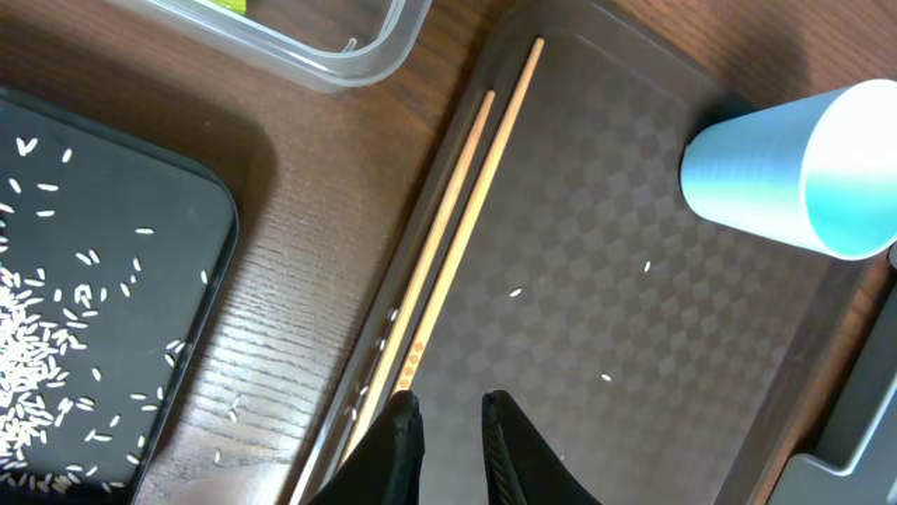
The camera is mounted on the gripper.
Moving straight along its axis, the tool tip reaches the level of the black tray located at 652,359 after 15.8 cm.
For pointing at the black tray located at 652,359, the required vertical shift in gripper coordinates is down.
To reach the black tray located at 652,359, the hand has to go right.
